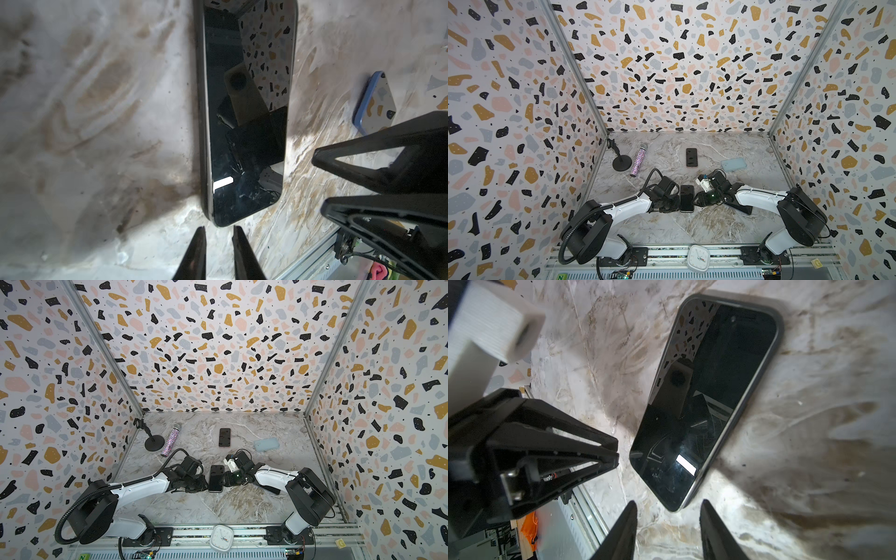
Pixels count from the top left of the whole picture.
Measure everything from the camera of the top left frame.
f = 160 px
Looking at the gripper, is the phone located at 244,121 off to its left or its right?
right

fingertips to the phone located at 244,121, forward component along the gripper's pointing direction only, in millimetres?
43 millimetres

